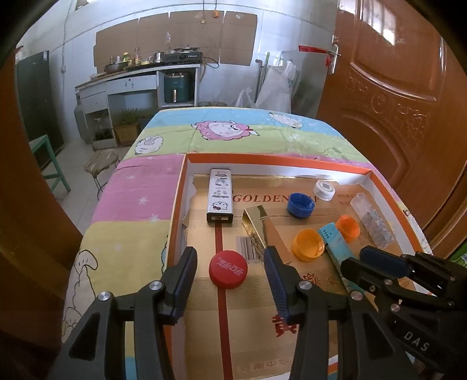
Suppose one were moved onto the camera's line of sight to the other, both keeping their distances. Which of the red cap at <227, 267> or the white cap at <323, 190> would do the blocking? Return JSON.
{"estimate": "the red cap"}

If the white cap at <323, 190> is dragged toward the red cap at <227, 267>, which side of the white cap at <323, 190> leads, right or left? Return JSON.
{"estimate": "left"}

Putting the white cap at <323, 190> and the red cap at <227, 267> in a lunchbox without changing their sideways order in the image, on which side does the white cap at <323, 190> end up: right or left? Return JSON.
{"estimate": "right"}

